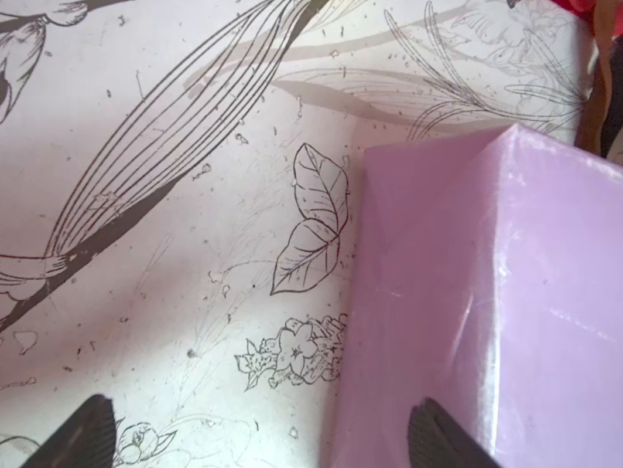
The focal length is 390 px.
Query: What distance separates the surface at (506, 21) from the camera in inches?
Result: 9.6 in from the camera.
Query: Determine whether the surface at (459, 39) is located at a distance greater than 5.8 in from the camera. Write 1 for yes and 0 for no.
Result: 1
Query: How far away from the viewer does the surface at (596, 455) sit in inches?
Result: 5.1 in or so.
Query: Quick one: depth of the surface at (336, 246) in inches?
Result: I'd say 7.4 in.
Query: how far between the surface at (506, 21) and the surface at (423, 347)
Measure in inches.
Result: Around 8.1 in.
Query: Would the surface at (450, 267) be more than 3 in from the camera in this shot? Write 1 for yes and 0 for no.
Result: 1
